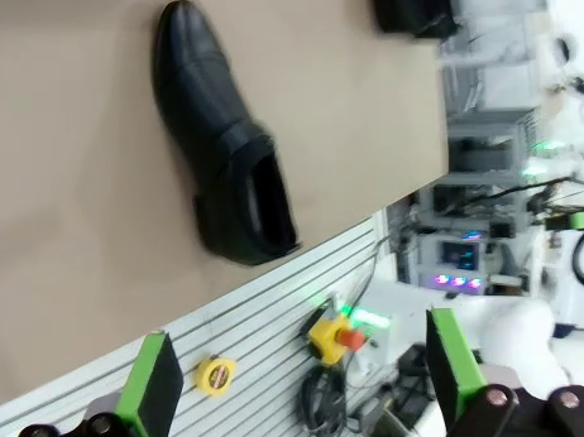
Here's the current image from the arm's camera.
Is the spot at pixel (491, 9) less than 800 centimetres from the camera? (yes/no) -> Yes.
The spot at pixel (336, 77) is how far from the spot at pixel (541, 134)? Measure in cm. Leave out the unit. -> 251.0
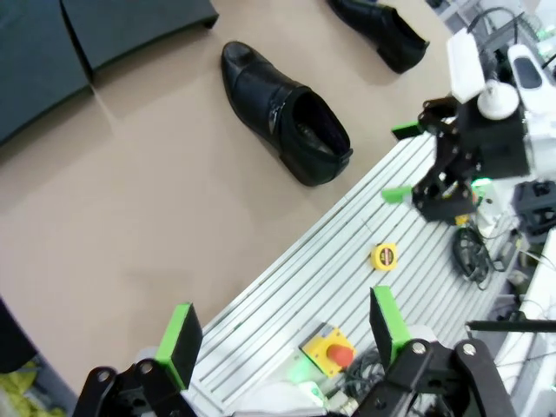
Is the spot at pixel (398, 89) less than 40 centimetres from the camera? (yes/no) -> No.
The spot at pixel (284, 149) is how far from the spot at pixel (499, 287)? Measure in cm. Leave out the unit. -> 82.9
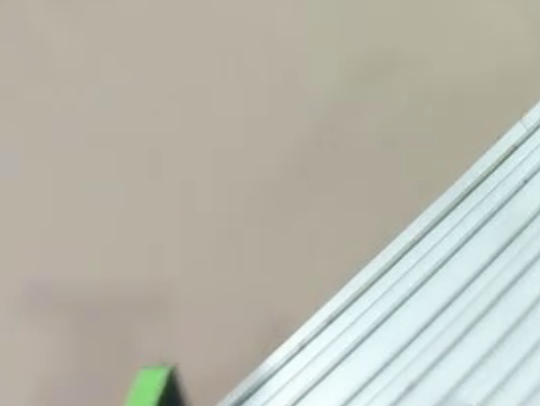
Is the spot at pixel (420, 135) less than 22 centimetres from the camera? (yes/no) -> No.
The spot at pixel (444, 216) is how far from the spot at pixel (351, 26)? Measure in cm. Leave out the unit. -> 22.1
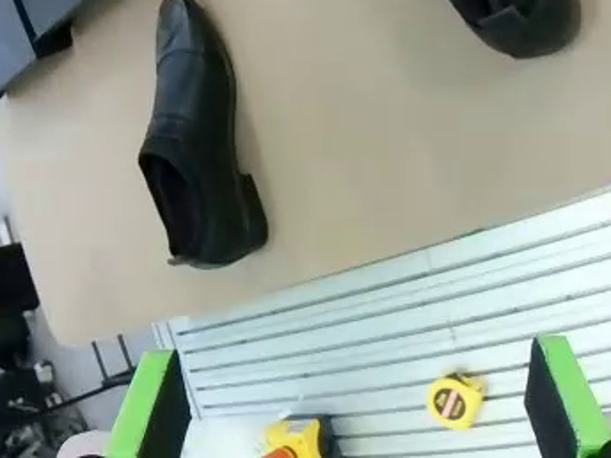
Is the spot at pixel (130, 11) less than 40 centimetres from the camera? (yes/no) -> No.
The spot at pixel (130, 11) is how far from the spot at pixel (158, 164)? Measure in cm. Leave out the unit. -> 19.2
